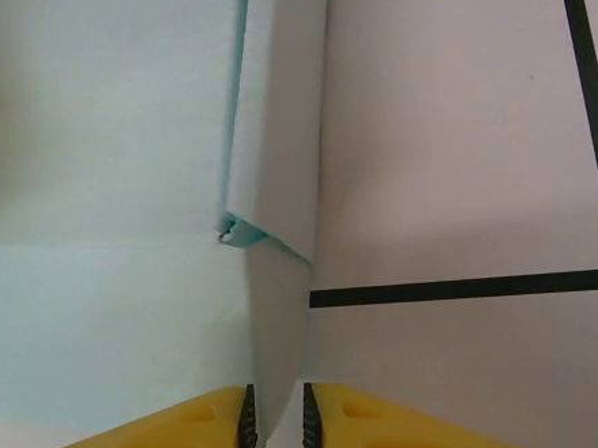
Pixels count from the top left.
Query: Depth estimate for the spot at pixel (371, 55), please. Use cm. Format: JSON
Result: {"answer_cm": 13.6}
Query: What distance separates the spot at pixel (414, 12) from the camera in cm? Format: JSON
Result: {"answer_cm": 13.5}
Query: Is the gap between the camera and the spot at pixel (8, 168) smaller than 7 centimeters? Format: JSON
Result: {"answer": false}
